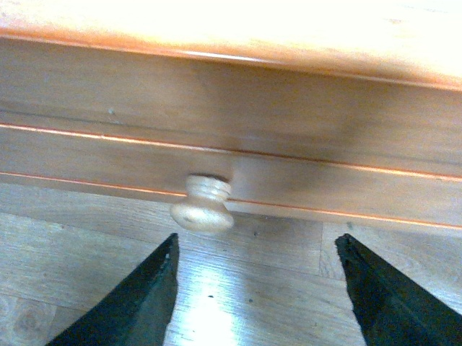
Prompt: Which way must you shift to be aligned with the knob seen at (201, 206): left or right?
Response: Left.

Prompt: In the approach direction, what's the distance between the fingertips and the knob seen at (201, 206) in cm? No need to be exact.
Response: 1 cm.

